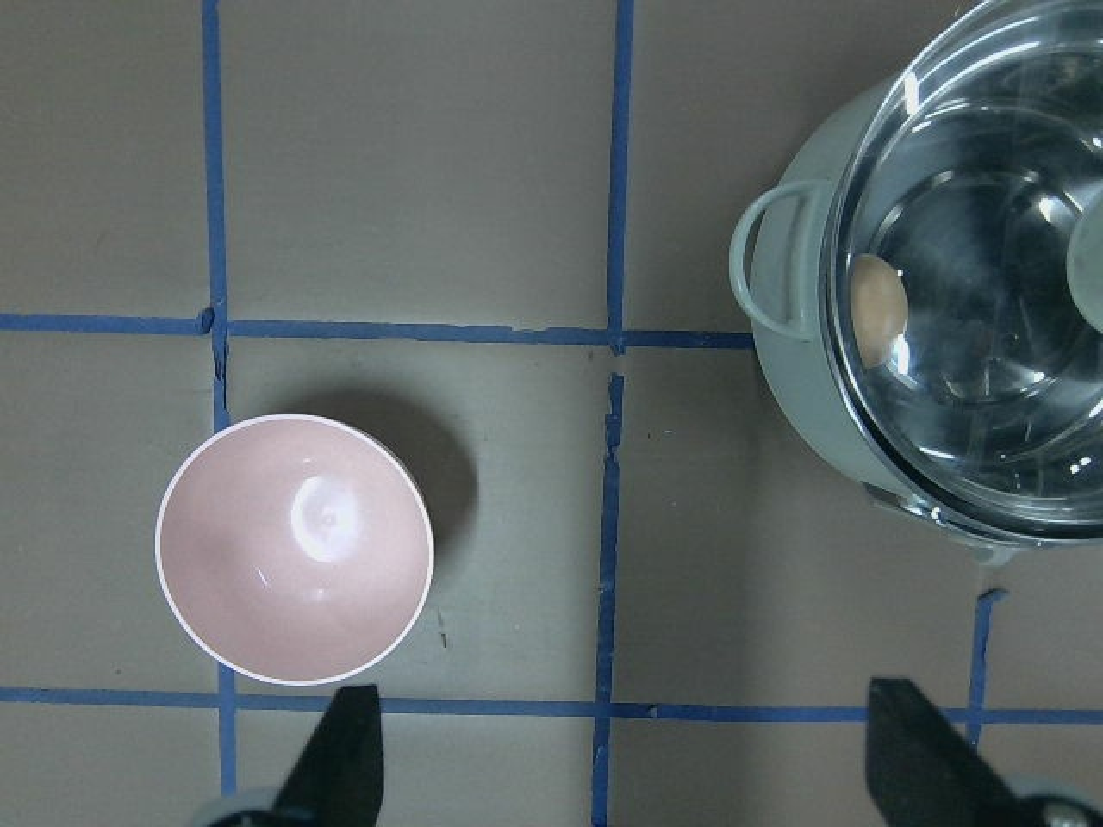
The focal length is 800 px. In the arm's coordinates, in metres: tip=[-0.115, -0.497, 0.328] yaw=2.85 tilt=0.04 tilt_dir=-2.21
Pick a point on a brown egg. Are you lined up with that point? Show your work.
Brown egg: at (879, 300)
Spot straight below the gripper: (573, 471)
Error right in the picture ≈ 0.154 m
Error up in the picture ≈ 0.095 m
Picture right, in the arm's axes = (cos(yaw), sin(yaw)) = (cos(2.85), sin(2.85)) = (-0.958, 0.287)
Picture up, in the arm's axes = (-sin(yaw), cos(yaw)) = (-0.287, -0.958)
Move = error right × picture right + error up × picture up = 0.154 × (-0.958, 0.287) + 0.095 × (-0.287, -0.958) = (-0.175, -0.047) m
Target = tip + move = (-0.115, -0.497) + (-0.175, -0.047) = (-0.290, -0.544) m
Length of the move = √((-0.175)² + (-0.047)²) = 0.181 m
Lined up (within 0.02 m)? 0.181 ≥ 0.02, so no
